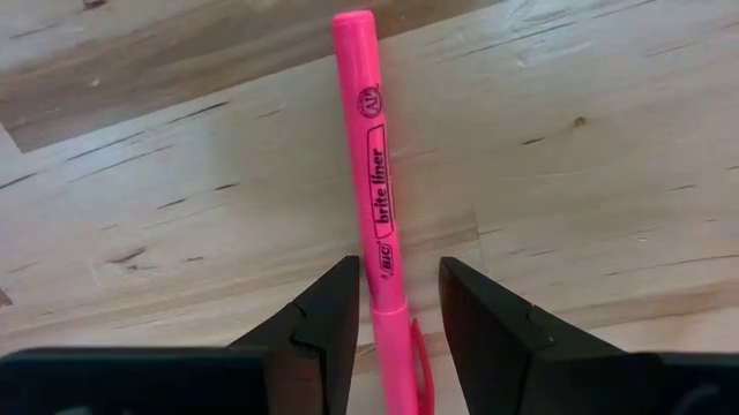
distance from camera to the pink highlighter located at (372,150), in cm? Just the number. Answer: 8.7
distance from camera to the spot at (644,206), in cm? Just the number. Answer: 9.9
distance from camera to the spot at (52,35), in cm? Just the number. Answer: 8.7
